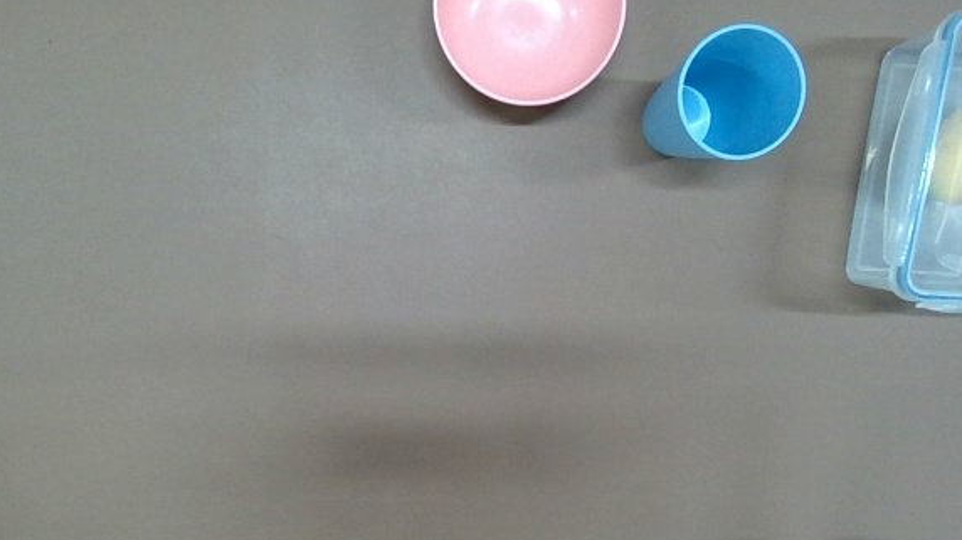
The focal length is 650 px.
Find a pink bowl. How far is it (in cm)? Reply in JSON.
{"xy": [530, 2], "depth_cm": 48.4}
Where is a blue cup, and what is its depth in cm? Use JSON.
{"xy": [732, 103], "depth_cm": 48.2}
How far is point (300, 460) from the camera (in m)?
0.552
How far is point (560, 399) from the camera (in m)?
0.549
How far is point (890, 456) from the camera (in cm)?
56.5
